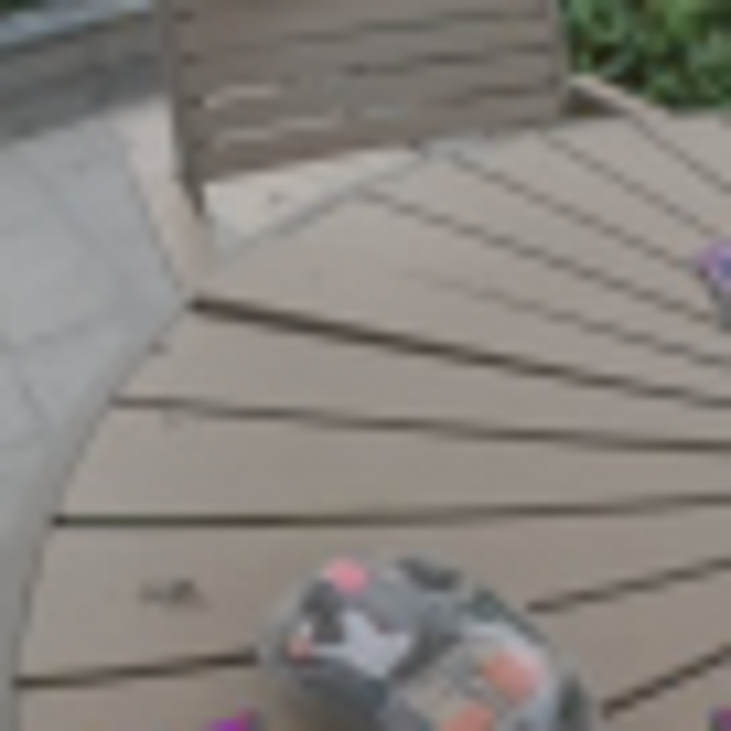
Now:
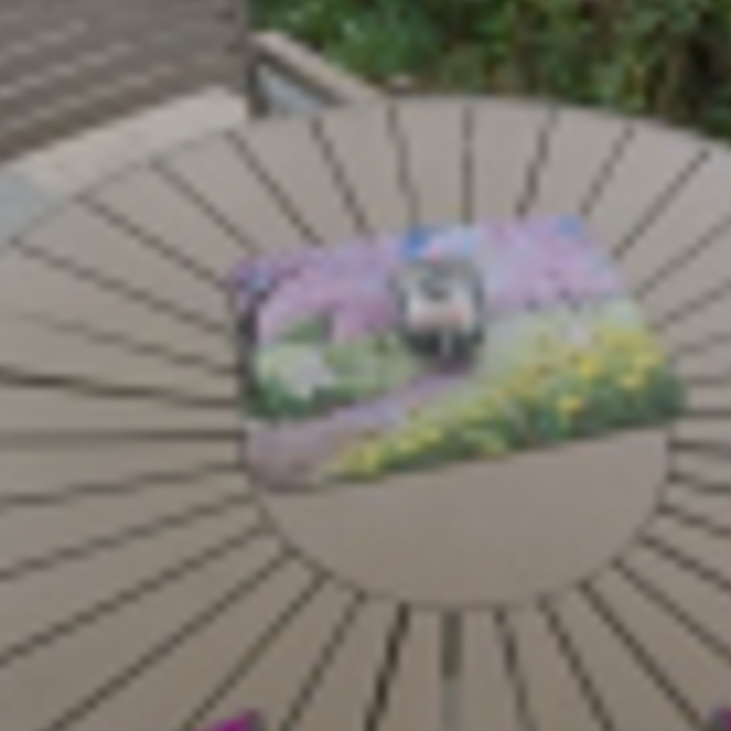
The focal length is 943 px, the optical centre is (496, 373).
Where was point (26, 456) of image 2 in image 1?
[432, 449]
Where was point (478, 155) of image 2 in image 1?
out of view
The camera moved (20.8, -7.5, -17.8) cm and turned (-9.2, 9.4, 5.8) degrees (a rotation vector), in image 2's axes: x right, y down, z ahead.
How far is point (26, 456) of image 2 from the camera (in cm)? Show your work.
Same point in image 1: (432, 449)
Lens distortion: too large to triangulate
Depth by eye ≈ 53.1 cm
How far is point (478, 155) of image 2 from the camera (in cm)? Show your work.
Same point in image 1: out of view, so can't triangulate
Depth by eye ≈ 79.6 cm
